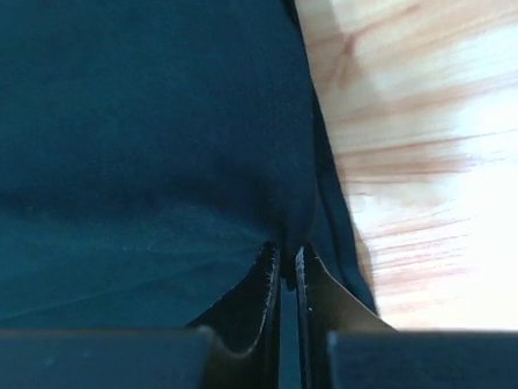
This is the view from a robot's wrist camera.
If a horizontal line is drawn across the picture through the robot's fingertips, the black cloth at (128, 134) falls above it.
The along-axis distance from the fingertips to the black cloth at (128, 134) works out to 57 mm.
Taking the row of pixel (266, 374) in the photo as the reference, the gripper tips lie above it.
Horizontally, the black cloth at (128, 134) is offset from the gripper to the left.
